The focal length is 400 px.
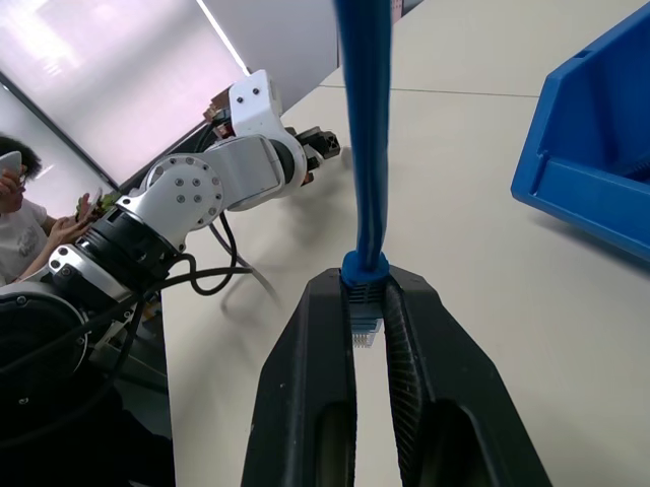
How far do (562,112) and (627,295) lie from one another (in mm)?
97

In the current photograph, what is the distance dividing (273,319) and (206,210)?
0.098 metres

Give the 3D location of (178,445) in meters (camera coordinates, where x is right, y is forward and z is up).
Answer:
(-0.093, 0.266, -0.136)

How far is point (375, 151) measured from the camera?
65 millimetres

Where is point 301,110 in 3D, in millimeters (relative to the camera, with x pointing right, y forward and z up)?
(-27, 686, 229)

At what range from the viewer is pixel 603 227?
0.177 metres

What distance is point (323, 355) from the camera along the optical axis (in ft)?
0.210

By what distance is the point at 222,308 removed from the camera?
35.7cm

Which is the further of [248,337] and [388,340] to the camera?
[248,337]

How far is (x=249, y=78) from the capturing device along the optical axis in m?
0.407

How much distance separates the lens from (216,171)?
0.312 m

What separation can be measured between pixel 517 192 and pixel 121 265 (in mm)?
255

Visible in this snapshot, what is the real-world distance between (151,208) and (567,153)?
0.860 ft

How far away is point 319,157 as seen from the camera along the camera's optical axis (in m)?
0.406

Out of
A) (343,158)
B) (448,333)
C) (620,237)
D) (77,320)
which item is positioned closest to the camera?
(448,333)

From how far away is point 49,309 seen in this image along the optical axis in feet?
0.806

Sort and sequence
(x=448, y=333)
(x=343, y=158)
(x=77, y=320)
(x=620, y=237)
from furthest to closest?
(x=343, y=158) > (x=77, y=320) > (x=620, y=237) > (x=448, y=333)

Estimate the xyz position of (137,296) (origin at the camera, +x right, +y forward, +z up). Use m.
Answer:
(-0.128, 0.285, -0.038)

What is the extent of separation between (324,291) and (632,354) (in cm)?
15.7

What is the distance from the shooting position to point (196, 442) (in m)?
0.261

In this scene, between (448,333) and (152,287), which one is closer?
(448,333)

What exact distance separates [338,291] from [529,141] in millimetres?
186

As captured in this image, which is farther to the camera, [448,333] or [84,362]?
[84,362]
